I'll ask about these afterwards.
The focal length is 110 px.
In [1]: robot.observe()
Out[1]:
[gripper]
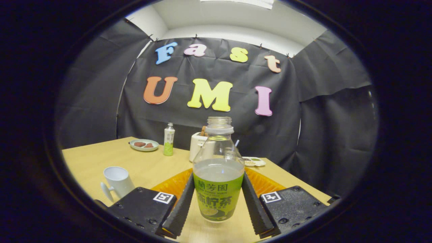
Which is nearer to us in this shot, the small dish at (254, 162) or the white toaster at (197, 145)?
the white toaster

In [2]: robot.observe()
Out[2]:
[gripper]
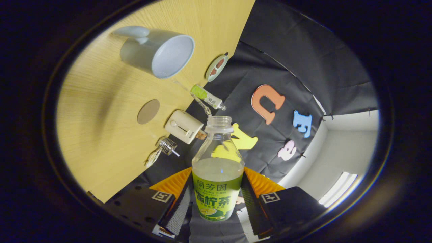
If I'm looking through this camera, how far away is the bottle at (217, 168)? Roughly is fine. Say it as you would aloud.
ten centimetres

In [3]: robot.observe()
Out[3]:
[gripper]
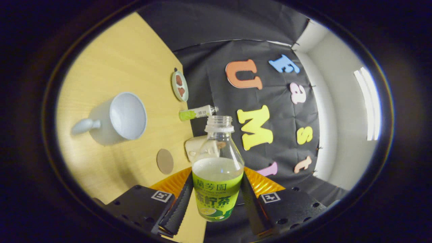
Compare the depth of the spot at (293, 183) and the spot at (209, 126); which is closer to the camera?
the spot at (209, 126)

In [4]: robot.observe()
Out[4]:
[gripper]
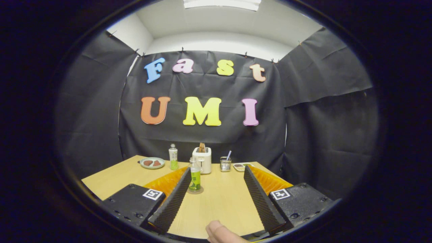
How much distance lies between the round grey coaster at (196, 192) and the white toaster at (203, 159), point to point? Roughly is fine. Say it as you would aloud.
twenty-six centimetres

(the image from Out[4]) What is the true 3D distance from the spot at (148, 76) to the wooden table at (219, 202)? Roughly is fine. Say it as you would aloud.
one hundred thirty-five centimetres

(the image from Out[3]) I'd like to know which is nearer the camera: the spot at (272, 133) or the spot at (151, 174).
the spot at (151, 174)

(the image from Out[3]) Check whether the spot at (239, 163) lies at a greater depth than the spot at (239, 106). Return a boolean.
false

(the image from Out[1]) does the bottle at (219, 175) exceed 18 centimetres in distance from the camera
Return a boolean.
false

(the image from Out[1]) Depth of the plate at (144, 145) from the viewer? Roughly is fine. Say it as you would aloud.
fifty-eight centimetres

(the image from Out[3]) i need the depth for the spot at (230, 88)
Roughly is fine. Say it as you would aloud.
seventy-five centimetres

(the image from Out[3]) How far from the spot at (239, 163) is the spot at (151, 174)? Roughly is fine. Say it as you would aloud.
twenty-five centimetres

